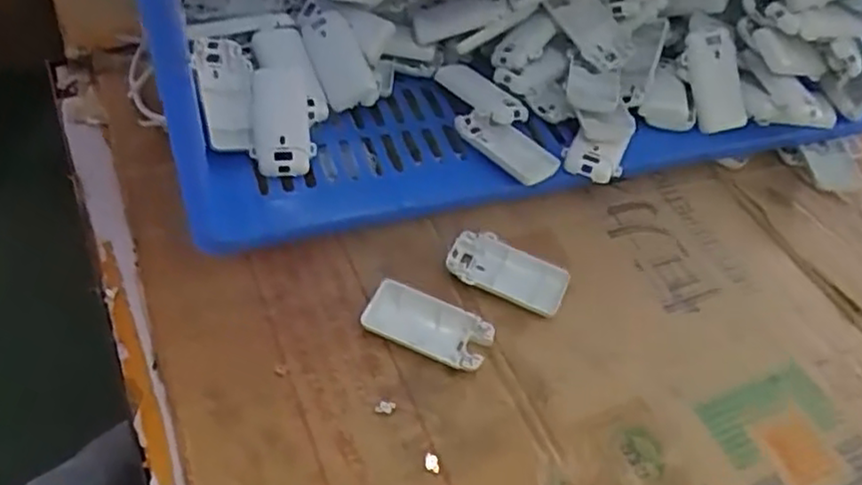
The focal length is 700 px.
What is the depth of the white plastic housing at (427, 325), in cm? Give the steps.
Edge pixels: (365, 307), (483, 359)
Physical size ≈ 9.7 cm
Size in the image = sqrt((483 - 365)^2 + (359 - 307)^2) = 129 px
Depth = focal length * physical size / size in the image = 700 * 9.7 / 129 = 52.6 cm
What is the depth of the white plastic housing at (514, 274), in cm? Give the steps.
Edge pixels: (451, 245), (562, 301)
Physical size ≈ 10.0 cm
Size in the image = sqrt((562 - 451)^2 + (301 - 245)^2) = 124 px
Depth = focal length * physical size / size in the image = 700 * 10.0 / 124 = 56.5 cm
